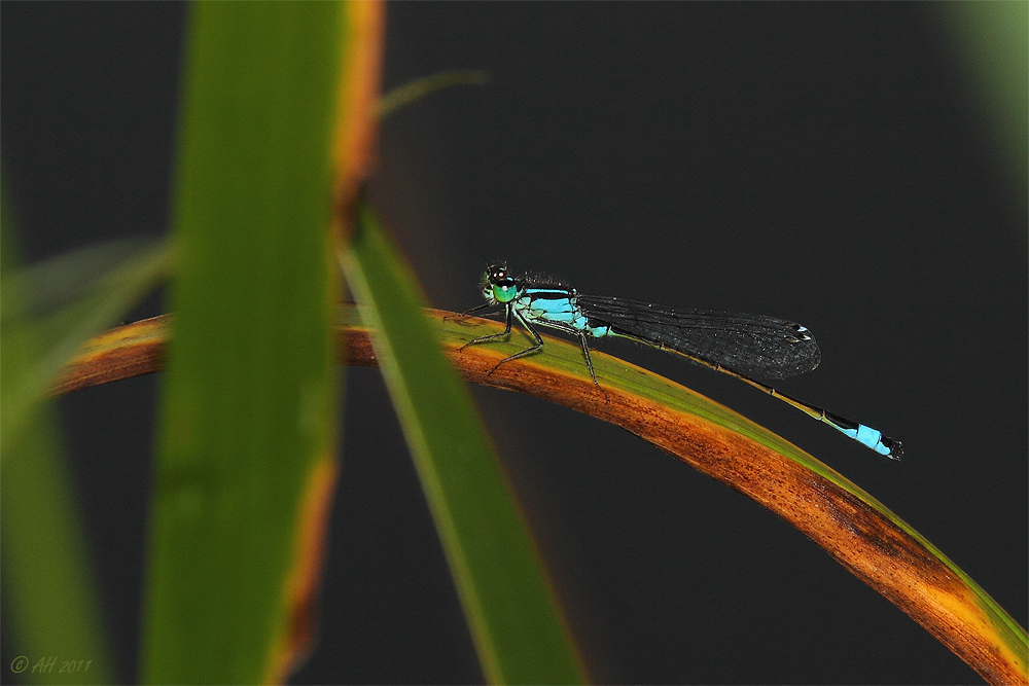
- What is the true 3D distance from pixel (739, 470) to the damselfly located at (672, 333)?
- Approximately 2.3 centimetres.
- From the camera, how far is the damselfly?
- Approximately 5.3 centimetres.
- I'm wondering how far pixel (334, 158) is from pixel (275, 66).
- Approximately 0.2 centimetres.
